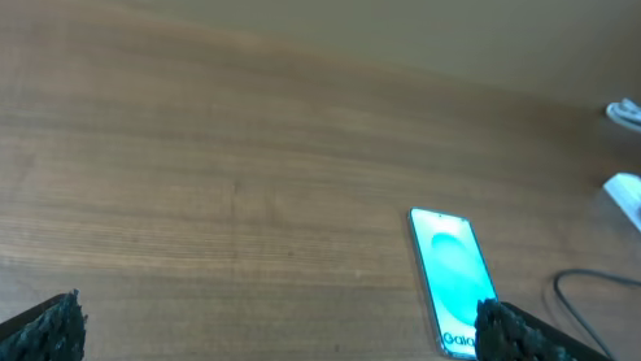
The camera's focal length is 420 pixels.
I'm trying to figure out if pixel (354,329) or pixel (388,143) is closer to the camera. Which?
pixel (354,329)

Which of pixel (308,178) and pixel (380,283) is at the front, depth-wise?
pixel (380,283)

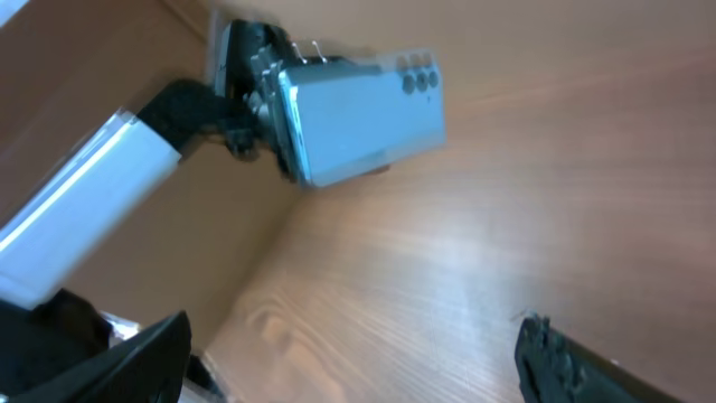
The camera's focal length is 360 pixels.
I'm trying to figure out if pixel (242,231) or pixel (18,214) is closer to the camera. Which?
pixel (18,214)

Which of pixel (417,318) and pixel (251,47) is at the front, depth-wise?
pixel (251,47)

